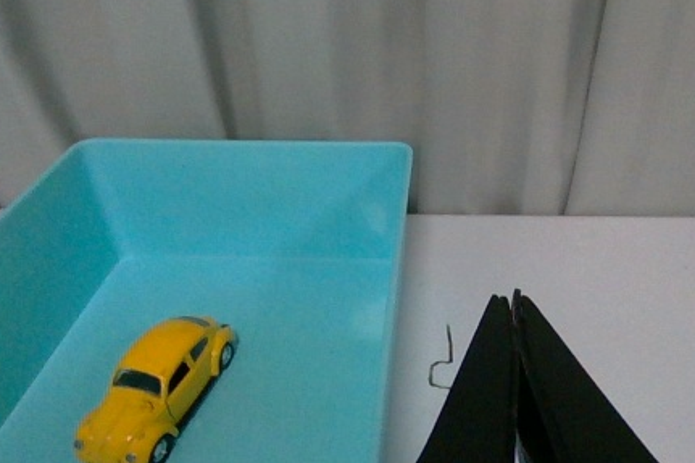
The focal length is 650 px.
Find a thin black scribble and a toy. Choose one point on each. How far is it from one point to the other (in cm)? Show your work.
Thin black scribble: at (449, 336), depth ≈ 44.1 cm
Toy: at (126, 437), depth ≈ 33.1 cm
Gap across the image ≈ 17.0 cm
Depth gap = 44.1 - 33.1 = 11.0 cm
Distance = √(gap across the image² + depth gap²) = √(17.0² + 11.0²) = 20.2 cm
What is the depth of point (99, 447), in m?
0.331
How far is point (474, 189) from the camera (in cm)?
54.9
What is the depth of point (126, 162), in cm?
45.9
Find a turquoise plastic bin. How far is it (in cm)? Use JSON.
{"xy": [55, 333], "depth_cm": 41.6}
